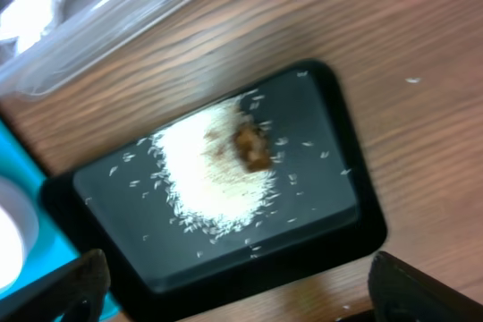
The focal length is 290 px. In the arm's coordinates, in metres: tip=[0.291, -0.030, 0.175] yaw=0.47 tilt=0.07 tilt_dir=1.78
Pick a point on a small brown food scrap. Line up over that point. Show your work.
Small brown food scrap: at (250, 141)
Going straight down, the gripper lands at: (235, 130)
Error right in the picture ≈ 0.013 m
Error up in the picture ≈ -0.008 m
Picture right, in the arm's axes = (cos(yaw), sin(yaw)) = (cos(0.47), sin(0.47)) = (0.892, 0.453)
Picture up, in the arm's axes = (-sin(yaw), cos(yaw)) = (-0.453, 0.892)
Move = error right × picture right + error up × picture up = 0.013 × (0.892, 0.453) + (-0.008) × (-0.453, 0.892) = (0.015, -0.001) m
Goal = tip + move = (0.291, -0.030) + (0.015, -0.001) = (0.306, -0.031) m
Distance to move = √(0.015² + (-0.001)²) = 0.015 m
Already lined up (within 0.02 m)? 0.015 < 0.02, so yes
